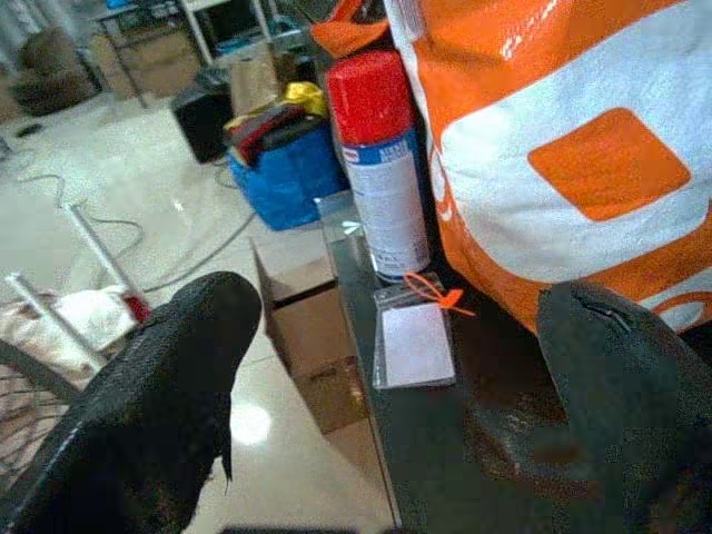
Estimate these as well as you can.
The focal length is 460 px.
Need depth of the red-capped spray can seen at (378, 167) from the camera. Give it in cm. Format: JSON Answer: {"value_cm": 35.6}
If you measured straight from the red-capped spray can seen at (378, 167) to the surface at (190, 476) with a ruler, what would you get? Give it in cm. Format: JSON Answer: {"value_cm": 31.0}
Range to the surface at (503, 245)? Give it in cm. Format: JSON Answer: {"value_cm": 28.4}
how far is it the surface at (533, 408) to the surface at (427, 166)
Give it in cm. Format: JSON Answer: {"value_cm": 20.0}
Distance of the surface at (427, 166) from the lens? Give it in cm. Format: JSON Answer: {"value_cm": 36.8}
